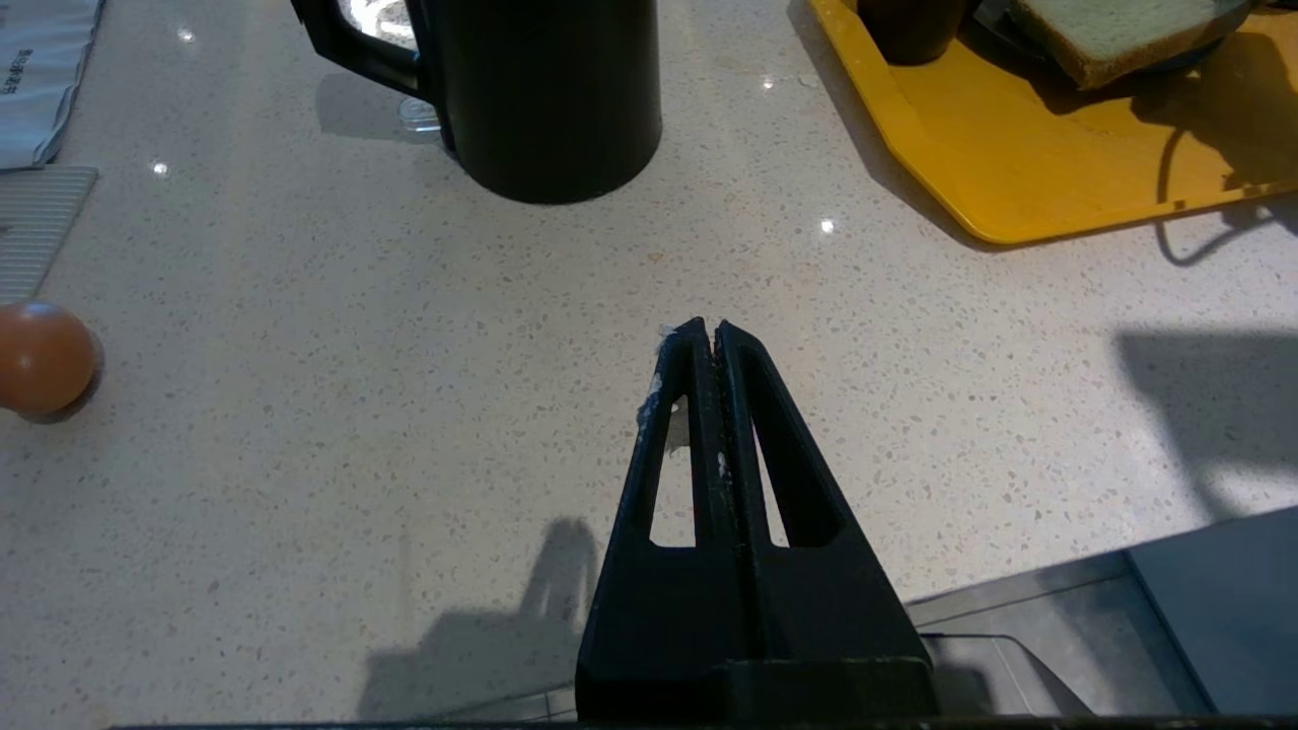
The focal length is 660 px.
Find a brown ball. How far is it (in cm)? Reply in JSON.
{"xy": [47, 341], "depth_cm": 30.7}
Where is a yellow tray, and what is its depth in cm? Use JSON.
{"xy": [1048, 160], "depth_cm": 41.1}
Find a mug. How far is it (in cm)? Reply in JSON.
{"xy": [533, 69], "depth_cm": 31.7}
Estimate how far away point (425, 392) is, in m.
0.332
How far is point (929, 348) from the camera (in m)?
0.349
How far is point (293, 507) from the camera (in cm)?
30.5
